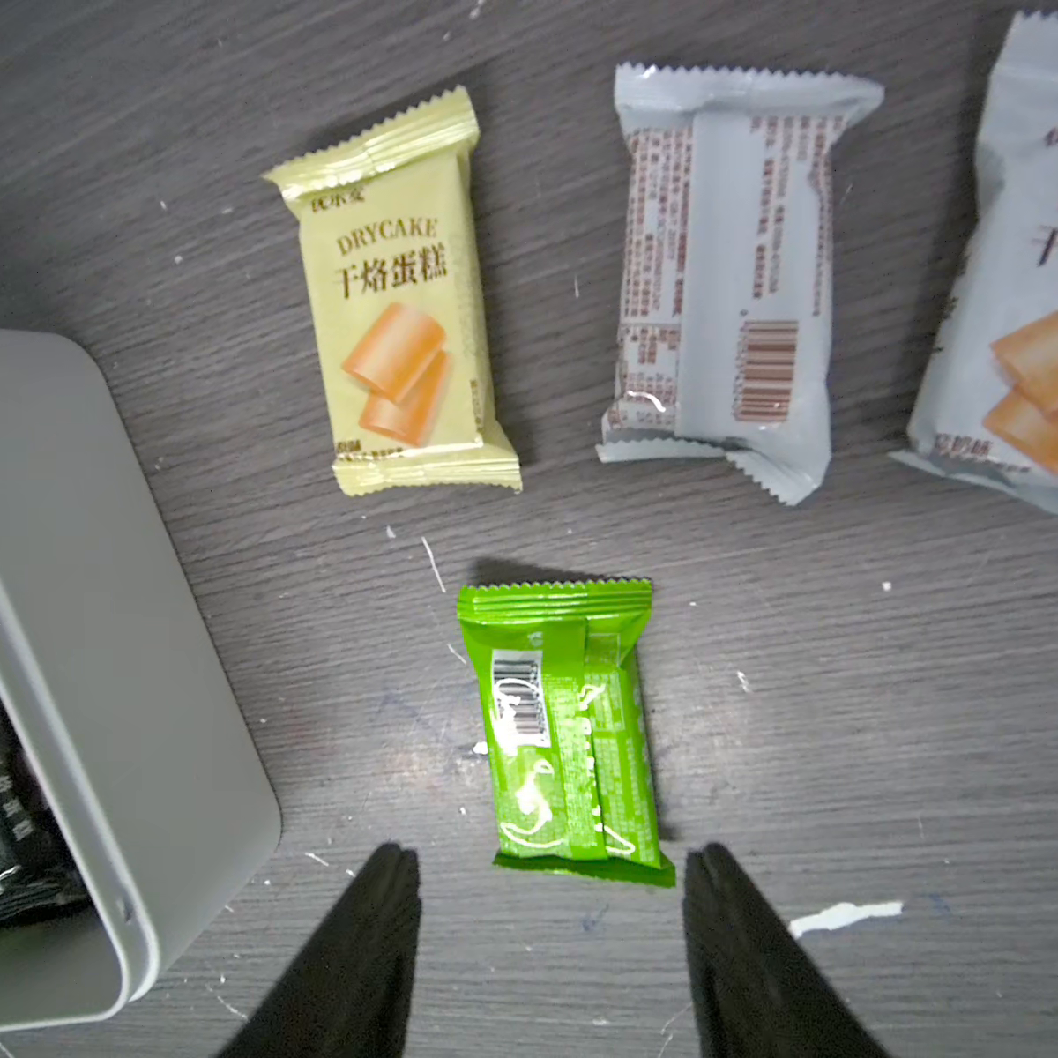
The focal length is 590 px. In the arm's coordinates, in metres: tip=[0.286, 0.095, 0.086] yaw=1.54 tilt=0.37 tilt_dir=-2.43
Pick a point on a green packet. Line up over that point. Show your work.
Green packet: pixel (548, 637)
Going straight down, the gripper lands at: (638, 685)
Offset right in the picture ≈ -0.025 m
Offset up in the picture ≈ 0.010 m
Picture right, in the arm's axes = (cos(yaw), sin(yaw)) = (cos(1.54), sin(1.54)) = (0.031, 1.000)
Picture up, in the arm's axes = (-sin(yaw), cos(yaw)) = (-1.000, 0.031)
Move = offset right · picture right + offset up · picture up = -0.025 · (0.031, 1.000) + 0.010 · (-1.000, 0.031) = (-0.011, -0.025) m
New position = tip + move = (0.286, 0.095) + (-0.011, -0.025) = (0.275, 0.070) m
Length of the move = √((-0.011)² + (-0.025)²) = 0.027 m
Already lined up (within 0.02 m)? 0.027 ≥ 0.02, so no
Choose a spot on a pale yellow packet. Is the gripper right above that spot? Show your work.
Pale yellow packet: pixel (377, 196)
Going straight down, the gripper lands at: (638, 685)
Offset right in the picture ≈ -0.067 m
Offset up in the picture ≈ 0.115 m
Picture right, in the arm's axes = (cos(yaw), sin(yaw)) = (cos(1.54), sin(1.54)) = (0.031, 1.000)
Picture up, in the arm's axes = (-sin(yaw), cos(yaw)) = (-1.000, 0.031)
Move = offset right · picture right + offset up · picture up = -0.067 · (0.031, 1.000) + 0.115 · (-1.000, 0.031) = (-0.117, -0.063) m
New position = tip + move = (0.286, 0.095) + (-0.117, -0.063) = (0.169, 0.032) m
Length of the move = √((-0.117)² + (-0.063)²) = 0.133 m
Lined up (within 0.02 m)? 0.133 ≥ 0.02, so no
